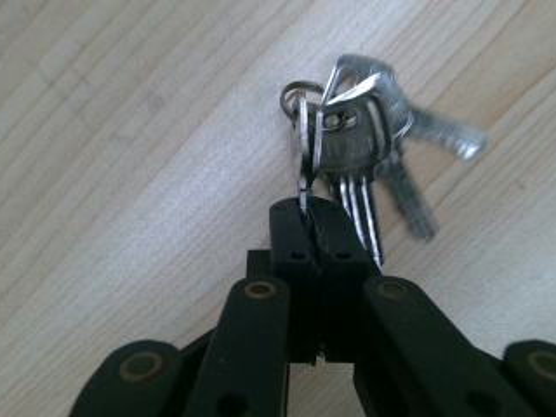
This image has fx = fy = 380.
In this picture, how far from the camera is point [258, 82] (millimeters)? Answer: I'd estimate 119 millimeters.
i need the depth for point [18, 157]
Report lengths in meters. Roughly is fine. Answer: Point [18, 157] sits about 0.12 meters away.
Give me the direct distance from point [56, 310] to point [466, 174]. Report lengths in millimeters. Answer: About 138 millimeters apart.
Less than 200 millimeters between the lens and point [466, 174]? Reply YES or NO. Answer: YES
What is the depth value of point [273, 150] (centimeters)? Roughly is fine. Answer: Its depth is about 12 centimeters.
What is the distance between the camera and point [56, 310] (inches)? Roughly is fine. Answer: Approximately 5 inches.
